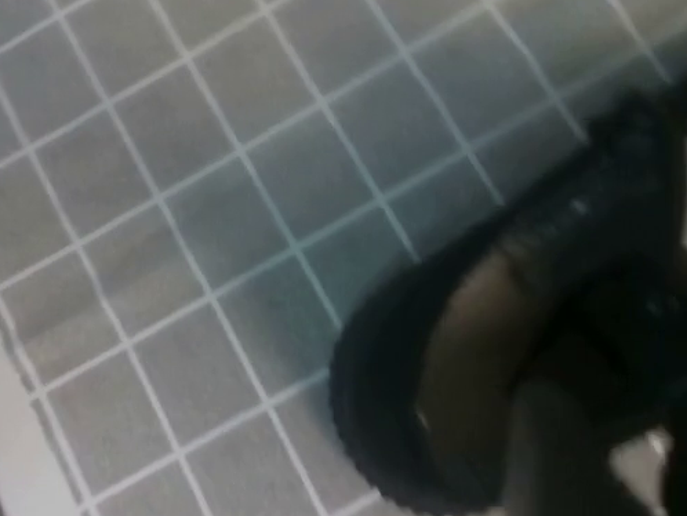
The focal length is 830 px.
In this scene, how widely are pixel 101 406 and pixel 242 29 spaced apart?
0.166 meters

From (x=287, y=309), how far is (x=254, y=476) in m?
0.065

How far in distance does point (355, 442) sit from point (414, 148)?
118 mm

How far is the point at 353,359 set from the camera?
0.301m

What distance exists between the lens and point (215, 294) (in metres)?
0.328

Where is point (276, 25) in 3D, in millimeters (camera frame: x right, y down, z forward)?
(-28, -98, 352)

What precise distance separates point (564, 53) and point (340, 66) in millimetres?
88

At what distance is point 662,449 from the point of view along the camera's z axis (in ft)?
0.371

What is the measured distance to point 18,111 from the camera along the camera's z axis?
355 mm

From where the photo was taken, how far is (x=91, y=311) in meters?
0.332

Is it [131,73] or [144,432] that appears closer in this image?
[144,432]

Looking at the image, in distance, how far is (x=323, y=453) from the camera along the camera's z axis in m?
0.309

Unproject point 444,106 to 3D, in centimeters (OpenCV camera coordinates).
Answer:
(4.0, -6.0, 33.6)

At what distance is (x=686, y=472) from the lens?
0.108 metres

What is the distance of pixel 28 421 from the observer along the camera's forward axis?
1.062 ft

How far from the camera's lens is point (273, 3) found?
1.162ft

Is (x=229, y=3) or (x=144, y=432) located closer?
(x=144, y=432)

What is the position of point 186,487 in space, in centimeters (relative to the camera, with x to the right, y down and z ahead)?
(-6.0, 8.8, 31.2)

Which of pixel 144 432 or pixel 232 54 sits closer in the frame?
pixel 144 432

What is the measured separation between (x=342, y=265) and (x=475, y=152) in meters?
0.068
